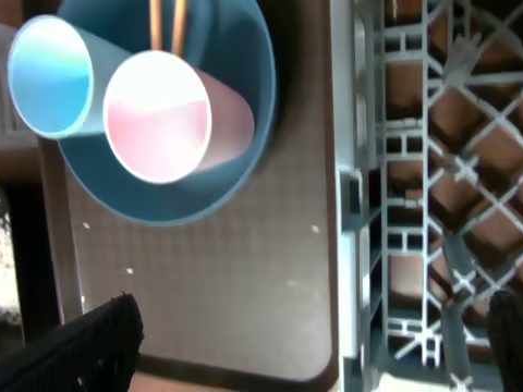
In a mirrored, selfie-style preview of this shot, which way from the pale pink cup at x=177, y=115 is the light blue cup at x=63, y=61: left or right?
Right
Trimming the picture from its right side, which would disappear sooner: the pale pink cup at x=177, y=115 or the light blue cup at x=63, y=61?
The pale pink cup
